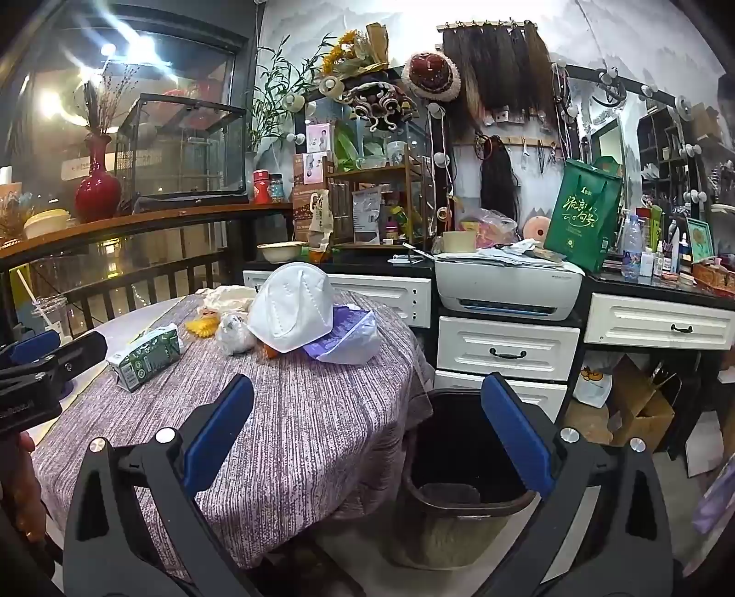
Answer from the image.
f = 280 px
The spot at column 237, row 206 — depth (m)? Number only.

1.069

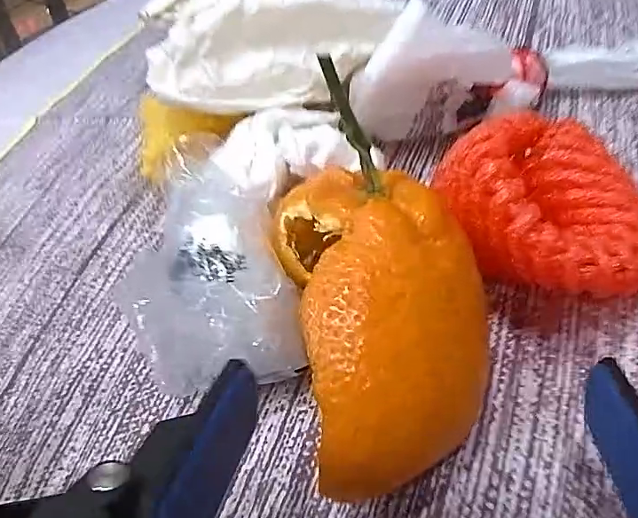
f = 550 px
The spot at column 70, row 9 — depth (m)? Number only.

1.145

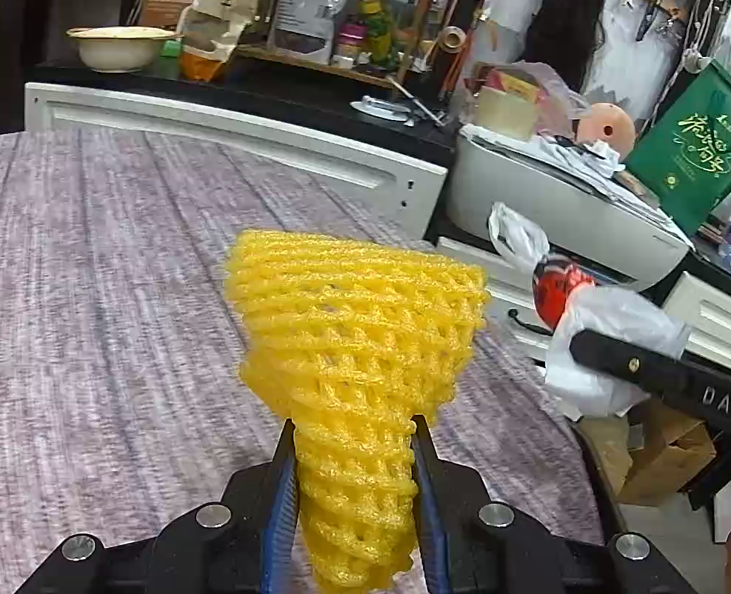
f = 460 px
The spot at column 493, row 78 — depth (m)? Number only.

0.753

